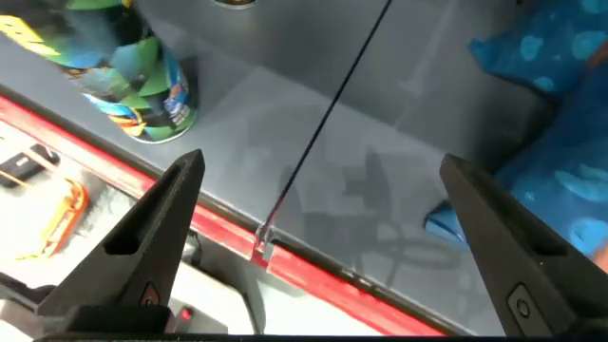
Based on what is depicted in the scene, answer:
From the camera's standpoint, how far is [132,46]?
159mm

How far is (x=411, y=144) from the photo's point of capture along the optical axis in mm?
255

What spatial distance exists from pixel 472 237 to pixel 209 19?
11.22 inches

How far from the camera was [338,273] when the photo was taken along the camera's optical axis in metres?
0.230

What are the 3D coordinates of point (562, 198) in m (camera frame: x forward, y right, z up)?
(0.170, 0.140, -0.015)

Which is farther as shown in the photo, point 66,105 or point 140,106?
point 66,105

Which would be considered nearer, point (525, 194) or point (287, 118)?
point (525, 194)

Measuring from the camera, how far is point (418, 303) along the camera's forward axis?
220 millimetres

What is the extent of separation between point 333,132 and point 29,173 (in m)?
1.323

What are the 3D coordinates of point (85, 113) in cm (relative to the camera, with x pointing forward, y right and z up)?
(26.0, -18.3, 4.7)

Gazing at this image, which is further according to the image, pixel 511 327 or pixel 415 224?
pixel 415 224

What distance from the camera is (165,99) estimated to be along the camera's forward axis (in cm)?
20.7

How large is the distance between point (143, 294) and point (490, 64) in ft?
0.990

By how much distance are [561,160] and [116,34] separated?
23.7cm

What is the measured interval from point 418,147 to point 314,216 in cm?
10.1

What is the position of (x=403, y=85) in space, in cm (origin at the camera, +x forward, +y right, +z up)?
(27.1, 8.5, 7.3)

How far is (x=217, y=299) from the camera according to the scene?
93.3 cm

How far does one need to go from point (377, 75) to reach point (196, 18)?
0.175m

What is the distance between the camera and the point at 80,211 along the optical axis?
107.8cm

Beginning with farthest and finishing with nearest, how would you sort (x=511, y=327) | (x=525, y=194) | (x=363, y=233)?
(x=363, y=233)
(x=525, y=194)
(x=511, y=327)

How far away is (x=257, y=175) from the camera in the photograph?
245 mm

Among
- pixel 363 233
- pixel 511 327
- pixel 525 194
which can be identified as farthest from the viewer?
pixel 363 233

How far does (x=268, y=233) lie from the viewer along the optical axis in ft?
0.772
